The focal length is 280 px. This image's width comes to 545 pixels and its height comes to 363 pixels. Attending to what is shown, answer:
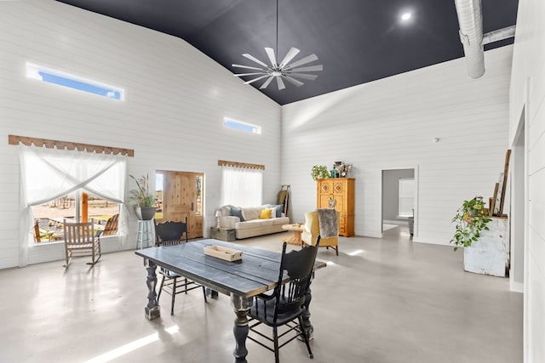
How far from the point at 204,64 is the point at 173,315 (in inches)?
255

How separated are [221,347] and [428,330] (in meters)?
1.99

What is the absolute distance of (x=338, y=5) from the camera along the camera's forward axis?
5105mm

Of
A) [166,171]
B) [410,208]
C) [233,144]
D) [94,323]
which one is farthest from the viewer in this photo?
[410,208]

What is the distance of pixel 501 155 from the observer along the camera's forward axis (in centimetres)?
591

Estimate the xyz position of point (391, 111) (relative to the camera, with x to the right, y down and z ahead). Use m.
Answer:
(3.19, -1.87, 7.40)

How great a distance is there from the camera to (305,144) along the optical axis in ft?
29.9

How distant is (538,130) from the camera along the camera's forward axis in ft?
4.52

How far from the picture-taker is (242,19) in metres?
5.81

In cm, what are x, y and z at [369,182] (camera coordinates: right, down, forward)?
(273, 2, 780)

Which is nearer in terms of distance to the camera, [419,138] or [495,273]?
[495,273]

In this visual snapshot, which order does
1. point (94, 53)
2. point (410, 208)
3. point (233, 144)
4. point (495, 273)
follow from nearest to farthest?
1. point (495, 273)
2. point (94, 53)
3. point (233, 144)
4. point (410, 208)

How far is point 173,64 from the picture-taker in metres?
6.77

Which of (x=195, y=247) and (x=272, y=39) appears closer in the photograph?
(x=195, y=247)

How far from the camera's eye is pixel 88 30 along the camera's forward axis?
5449 mm

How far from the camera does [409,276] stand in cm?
432

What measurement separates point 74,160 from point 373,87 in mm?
7354

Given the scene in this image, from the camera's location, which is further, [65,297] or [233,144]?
[233,144]

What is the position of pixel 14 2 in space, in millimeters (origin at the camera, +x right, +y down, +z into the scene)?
(-4354, -3022, 4664)

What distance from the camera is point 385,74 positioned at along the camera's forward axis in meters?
7.24

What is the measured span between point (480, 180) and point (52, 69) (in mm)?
8972

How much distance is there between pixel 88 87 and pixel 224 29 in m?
3.13

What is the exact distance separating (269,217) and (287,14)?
533cm
